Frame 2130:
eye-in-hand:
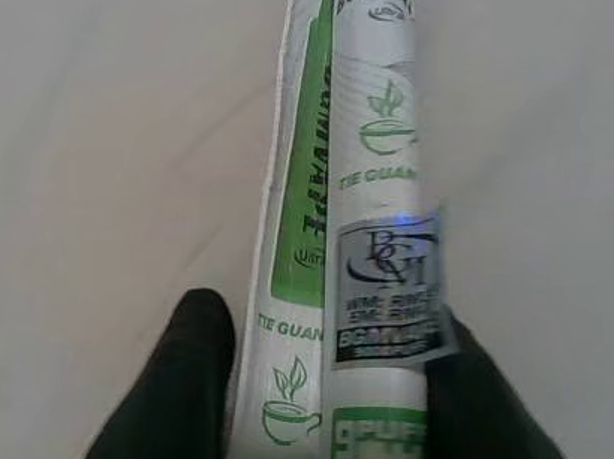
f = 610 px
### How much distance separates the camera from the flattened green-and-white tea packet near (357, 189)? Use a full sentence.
The flattened green-and-white tea packet near (357, 189) is at a depth of 3.2 in.

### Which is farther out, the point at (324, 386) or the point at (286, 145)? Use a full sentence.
Seen from the camera, of the point at (324, 386) and the point at (286, 145) the further one is the point at (286, 145).

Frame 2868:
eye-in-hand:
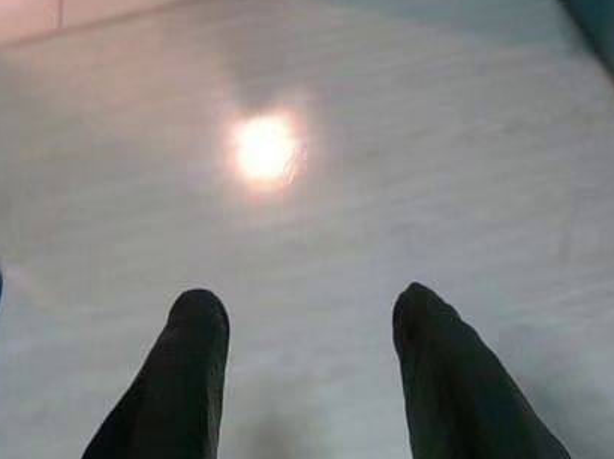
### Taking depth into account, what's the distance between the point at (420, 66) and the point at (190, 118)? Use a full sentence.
Between the point at (420, 66) and the point at (190, 118), the distance is 15.1 in.

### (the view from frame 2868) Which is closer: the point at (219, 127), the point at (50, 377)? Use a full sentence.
Checking the point at (219, 127) against the point at (50, 377), the one with less depth is the point at (50, 377).

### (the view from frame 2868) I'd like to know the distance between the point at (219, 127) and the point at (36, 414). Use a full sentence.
The 3D distance between the point at (219, 127) and the point at (36, 414) comes to 19.9 in.

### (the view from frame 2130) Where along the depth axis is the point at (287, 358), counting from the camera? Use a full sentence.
Relative to the camera, the point at (287, 358) sits at a depth of 3.1 in.

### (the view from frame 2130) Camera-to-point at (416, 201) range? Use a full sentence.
The range from the camera to the point at (416, 201) is 3.2 in.

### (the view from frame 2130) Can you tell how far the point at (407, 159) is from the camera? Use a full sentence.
The distance between the lens and the point at (407, 159) is 3.3 in.

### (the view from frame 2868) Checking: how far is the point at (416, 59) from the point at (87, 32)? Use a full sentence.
The direct distance between the point at (416, 59) and the point at (87, 32) works out to 24.4 in.

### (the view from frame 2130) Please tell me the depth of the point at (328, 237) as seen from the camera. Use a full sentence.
The point at (328, 237) is at a depth of 3.2 in.

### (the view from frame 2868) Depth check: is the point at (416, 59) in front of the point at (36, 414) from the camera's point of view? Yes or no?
No

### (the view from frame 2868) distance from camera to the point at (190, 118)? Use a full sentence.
The scene depth at the point at (190, 118) is 39.3 in.

